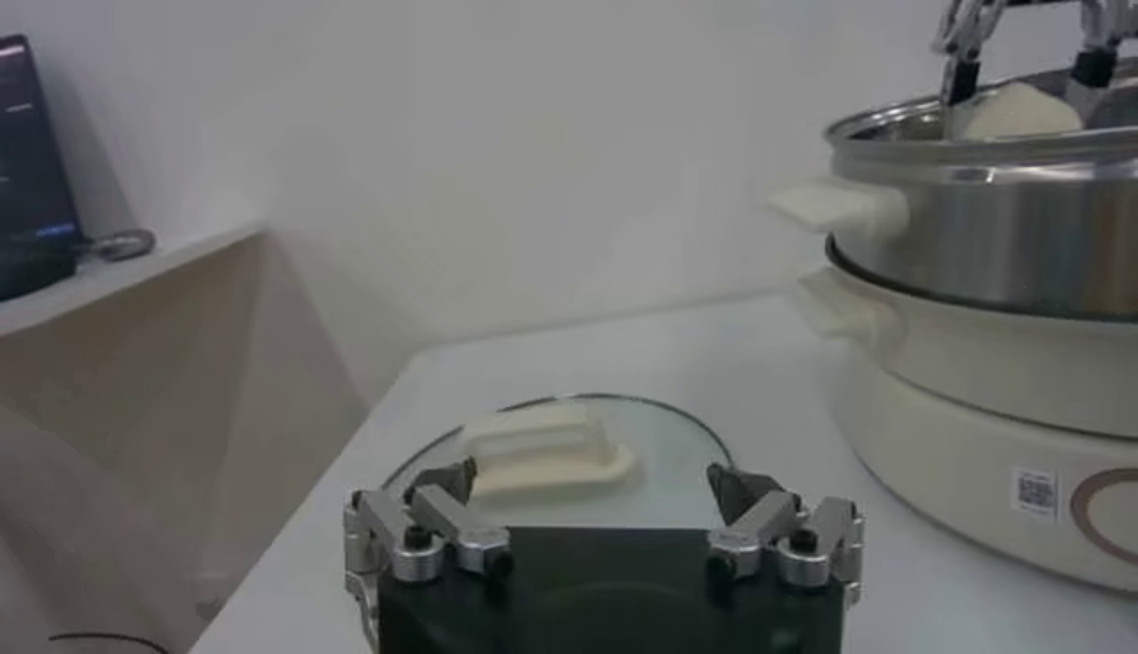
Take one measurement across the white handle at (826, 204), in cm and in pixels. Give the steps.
Actual size ≈ 7.8 cm
Edges: (770, 198), (910, 215)
Size in the image = sqrt((910 - 770)^2 + (215 - 198)^2) = 141 px
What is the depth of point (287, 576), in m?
0.420
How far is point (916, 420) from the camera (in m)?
0.320
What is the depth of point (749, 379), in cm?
53.1
